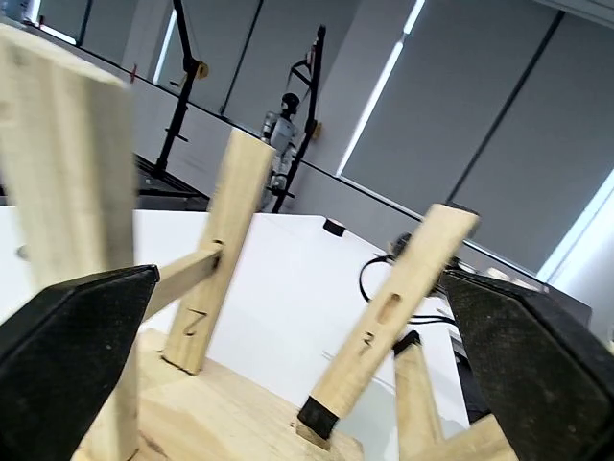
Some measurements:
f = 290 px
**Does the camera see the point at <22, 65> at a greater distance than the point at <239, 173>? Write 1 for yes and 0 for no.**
0

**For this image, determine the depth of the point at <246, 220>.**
0.214 m

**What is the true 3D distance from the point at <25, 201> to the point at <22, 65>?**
0.041 m

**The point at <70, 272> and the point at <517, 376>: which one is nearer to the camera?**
the point at <517, 376>

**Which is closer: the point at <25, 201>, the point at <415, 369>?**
the point at <25, 201>

